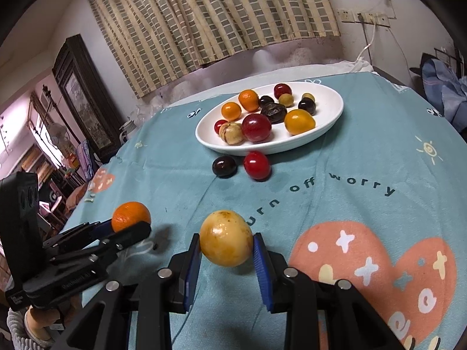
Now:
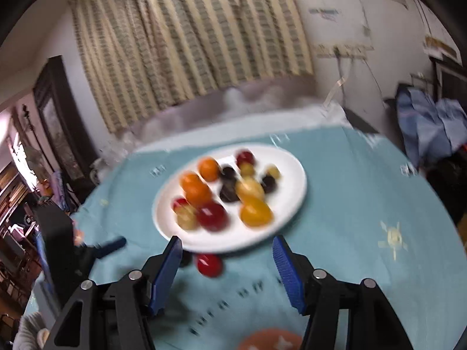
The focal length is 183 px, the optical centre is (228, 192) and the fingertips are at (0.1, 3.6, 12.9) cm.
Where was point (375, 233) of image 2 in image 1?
[412, 142]
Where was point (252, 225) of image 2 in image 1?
[297, 133]
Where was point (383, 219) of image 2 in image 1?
[417, 135]
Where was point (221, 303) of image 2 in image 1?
[272, 202]
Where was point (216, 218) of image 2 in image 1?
[260, 126]
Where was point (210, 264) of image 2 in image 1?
[260, 161]
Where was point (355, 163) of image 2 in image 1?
[385, 96]
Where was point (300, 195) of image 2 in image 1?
[340, 111]
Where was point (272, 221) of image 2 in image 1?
[315, 128]
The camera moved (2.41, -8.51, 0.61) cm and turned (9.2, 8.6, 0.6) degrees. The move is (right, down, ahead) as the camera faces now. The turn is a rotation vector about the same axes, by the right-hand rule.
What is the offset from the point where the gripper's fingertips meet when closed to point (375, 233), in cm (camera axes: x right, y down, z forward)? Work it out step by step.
Match in image 1: (412, 142)
Lens distortion: too large to triangulate
Depth by eye ~ 15.5 cm
Right of the camera ~ 16.9 cm
Down from the camera ~ 4.7 cm
From the fingertips = (right, down, depth) - fingertips = (16.9, 4.7, 15.5) - (0.1, 3.6, 12.9) = (16.8, 1.1, 2.6) cm
Would closing now pinch that exact spot? no
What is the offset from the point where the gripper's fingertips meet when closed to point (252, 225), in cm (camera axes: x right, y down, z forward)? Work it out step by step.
Match in image 1: (297, 133)
Lens distortion: too large to triangulate
Depth by eye ~ 22.8 cm
Right of the camera = (x - centre x) * depth / focal length = (252 - 228) * 22.8 / 183 = 3.0 cm
Down from the camera = (y - centre y) * depth / focal length = (225 - 192) * 22.8 / 183 = 4.1 cm
From the fingertips = (right, down, depth) - fingertips = (3.0, 4.1, 22.8) - (0.1, 3.6, 12.9) = (2.9, 0.5, 9.9) cm
Would closing now pinch that exact spot? no
